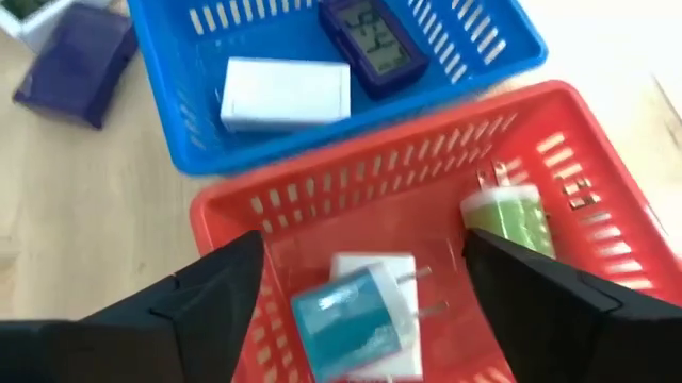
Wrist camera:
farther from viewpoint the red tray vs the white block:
the white block
